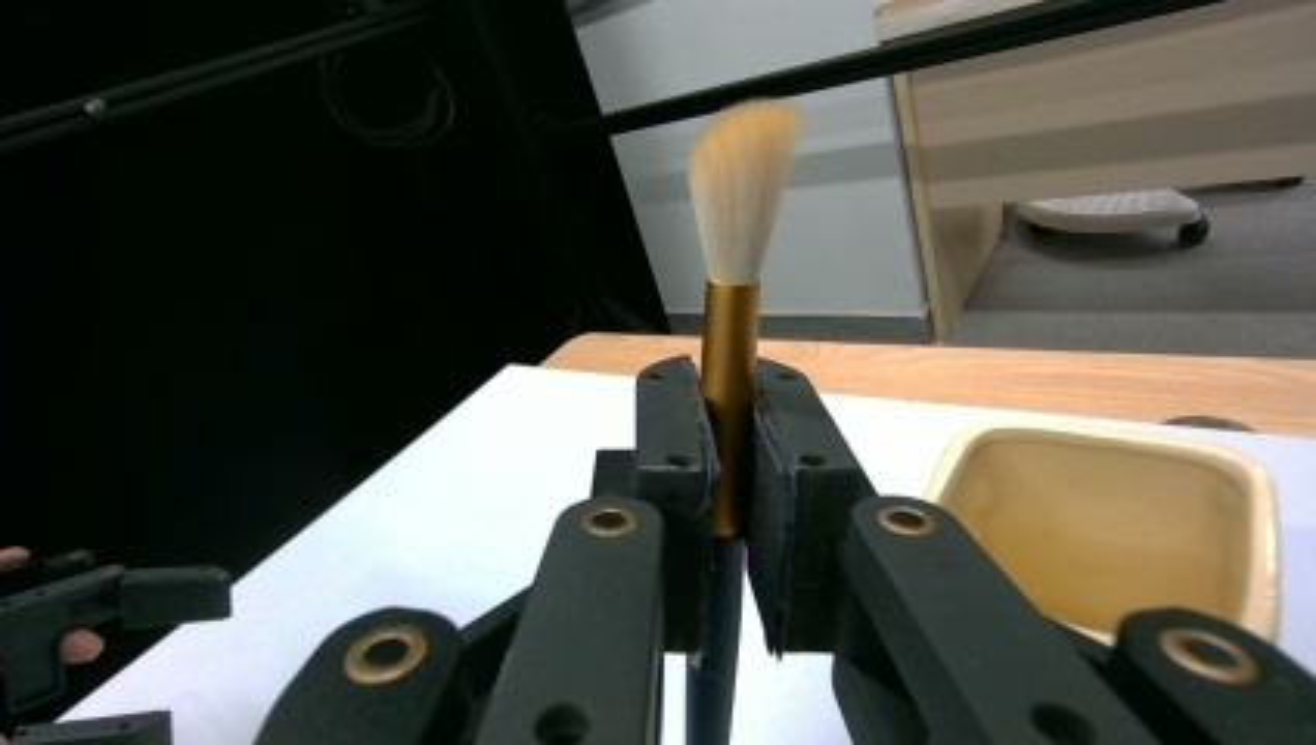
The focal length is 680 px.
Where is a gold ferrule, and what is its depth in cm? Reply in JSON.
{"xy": [727, 355], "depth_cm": 9.5}
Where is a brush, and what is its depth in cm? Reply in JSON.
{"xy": [743, 153], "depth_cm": 8.6}
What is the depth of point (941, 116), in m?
1.296
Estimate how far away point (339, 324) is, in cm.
137.7
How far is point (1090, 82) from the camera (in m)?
1.135
